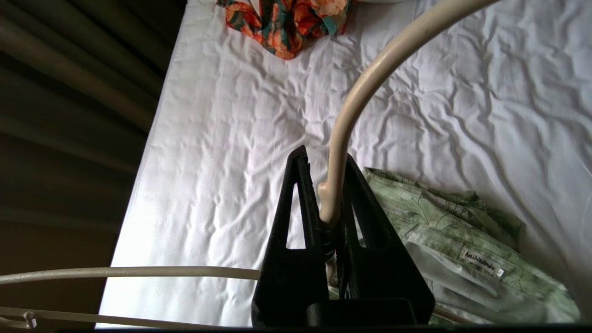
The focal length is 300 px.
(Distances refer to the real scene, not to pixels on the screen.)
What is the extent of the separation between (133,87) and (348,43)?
1.152m

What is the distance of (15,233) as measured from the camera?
1196 millimetres

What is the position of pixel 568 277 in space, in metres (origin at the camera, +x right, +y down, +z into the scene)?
(0.388, 0.158, 0.418)

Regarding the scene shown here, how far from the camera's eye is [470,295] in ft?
1.383

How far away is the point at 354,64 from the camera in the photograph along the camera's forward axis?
66.7cm

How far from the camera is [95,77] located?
1230mm

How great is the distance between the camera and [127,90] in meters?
1.361

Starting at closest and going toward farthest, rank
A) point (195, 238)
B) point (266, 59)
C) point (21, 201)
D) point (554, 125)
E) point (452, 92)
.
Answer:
point (554, 125)
point (452, 92)
point (195, 238)
point (266, 59)
point (21, 201)

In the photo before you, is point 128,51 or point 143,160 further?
point 128,51

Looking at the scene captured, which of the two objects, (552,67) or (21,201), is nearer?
(552,67)

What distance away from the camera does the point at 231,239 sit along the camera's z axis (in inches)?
24.87

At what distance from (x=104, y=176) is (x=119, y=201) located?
15.7cm

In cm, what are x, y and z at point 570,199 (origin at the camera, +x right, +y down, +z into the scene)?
(41.7, 5.0, 44.6)

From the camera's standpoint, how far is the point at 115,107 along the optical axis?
1355 mm

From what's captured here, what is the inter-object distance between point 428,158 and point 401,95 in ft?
0.483

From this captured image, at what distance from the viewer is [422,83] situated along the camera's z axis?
59.5 cm

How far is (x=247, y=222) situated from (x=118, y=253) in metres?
0.350

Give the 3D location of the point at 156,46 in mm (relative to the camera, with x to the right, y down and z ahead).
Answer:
(-681, -589, 1435)

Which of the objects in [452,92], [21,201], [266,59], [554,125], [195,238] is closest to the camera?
[554,125]

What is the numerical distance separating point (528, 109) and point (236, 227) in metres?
0.591

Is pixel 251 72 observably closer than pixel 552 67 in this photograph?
No

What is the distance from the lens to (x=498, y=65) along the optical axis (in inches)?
21.61

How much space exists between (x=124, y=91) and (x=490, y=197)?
57.33 inches
